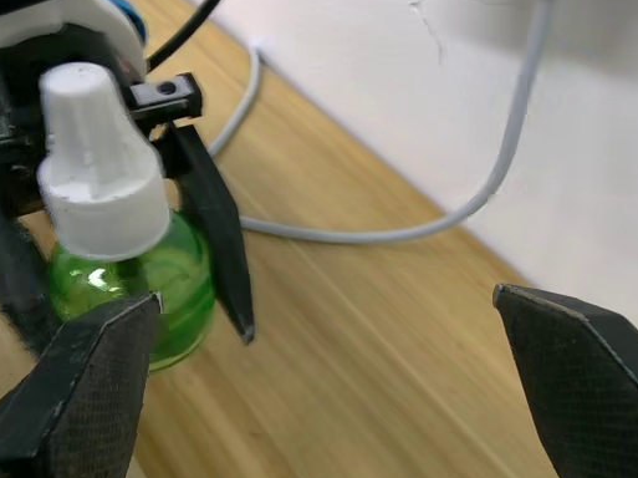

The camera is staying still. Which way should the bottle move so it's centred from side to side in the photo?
right
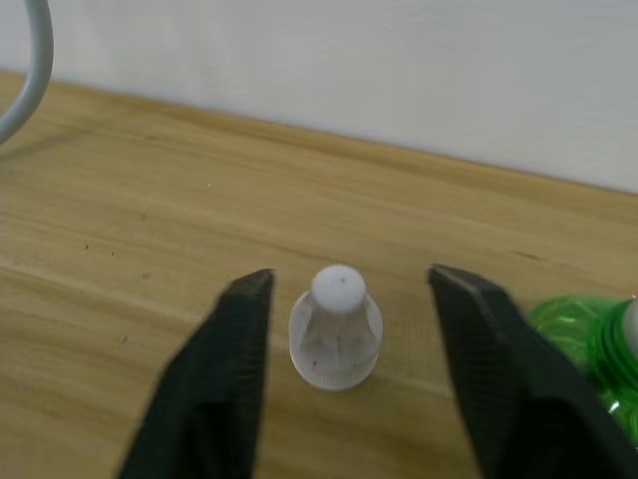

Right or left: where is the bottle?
right
